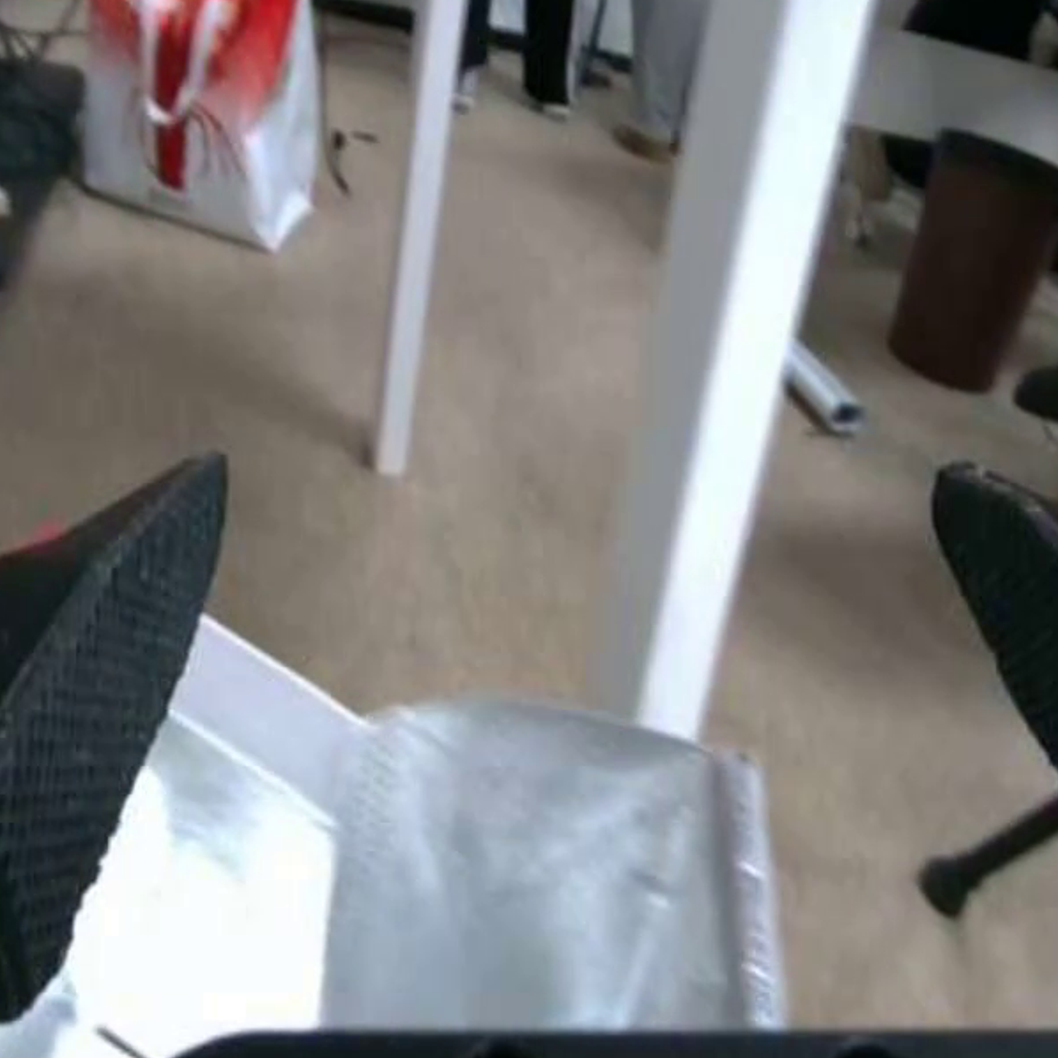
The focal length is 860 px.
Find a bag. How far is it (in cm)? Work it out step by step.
Position in the image: (202, 57)
Opposite edges: (89, 58), (315, 67)
Size in the image = sqrt((315 - 89)^2 + (67 - 58)^2) = 226 px
Actual size: about 30.0 cm
Depth = focal length * actual size / size in the image = 860 * 30.0 / 226 = 114.2 cm
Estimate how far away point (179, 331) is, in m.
0.98
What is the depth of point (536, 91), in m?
2.22
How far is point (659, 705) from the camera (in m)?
0.27
